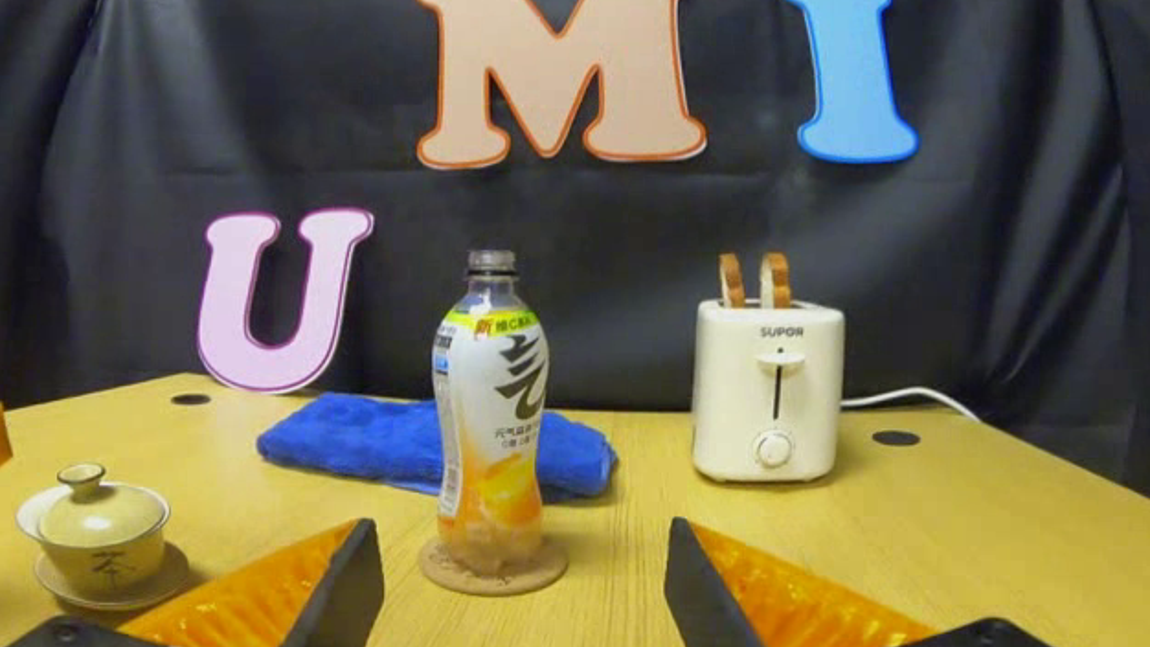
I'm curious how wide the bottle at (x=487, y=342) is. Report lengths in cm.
about 5.4 cm

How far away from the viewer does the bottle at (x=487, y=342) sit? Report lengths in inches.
about 11.4 in

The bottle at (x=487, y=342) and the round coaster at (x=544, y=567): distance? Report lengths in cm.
about 16.4 cm

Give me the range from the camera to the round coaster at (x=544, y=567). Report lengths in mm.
about 316 mm

